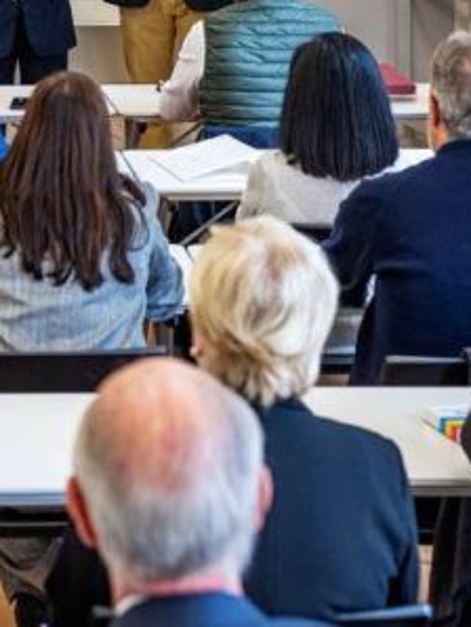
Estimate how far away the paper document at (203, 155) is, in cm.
540.6
